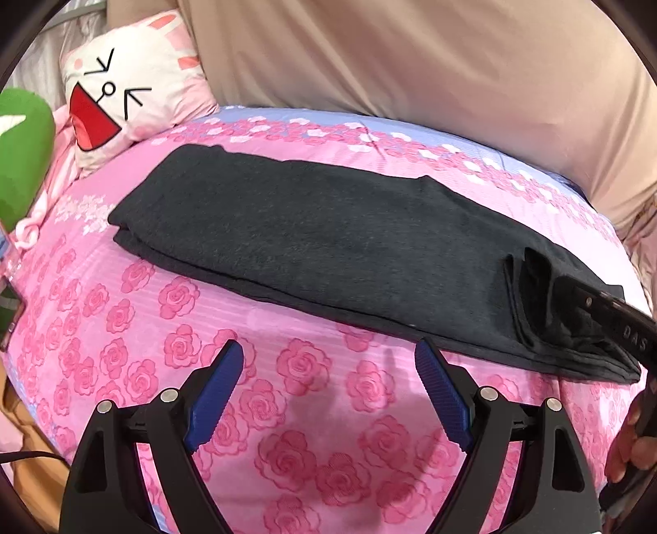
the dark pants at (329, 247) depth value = 7.7in
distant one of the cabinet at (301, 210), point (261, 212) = not in view
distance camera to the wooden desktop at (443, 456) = can't see any wooden desktop
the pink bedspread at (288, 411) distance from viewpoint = 5.0in
